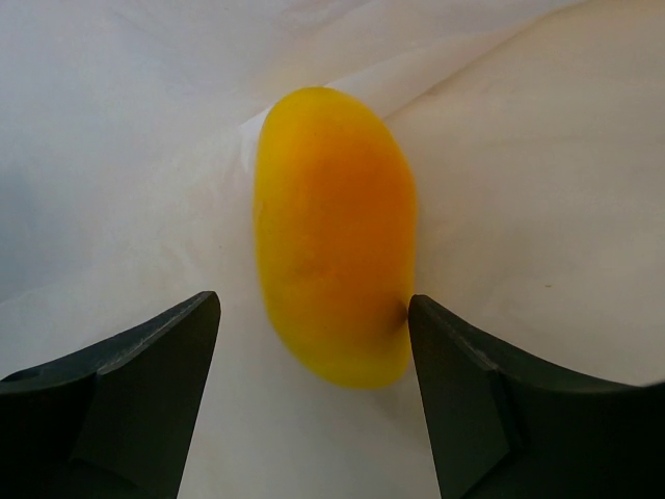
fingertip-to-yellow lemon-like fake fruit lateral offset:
0.7 cm to the right.
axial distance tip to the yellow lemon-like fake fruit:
1.5 cm.
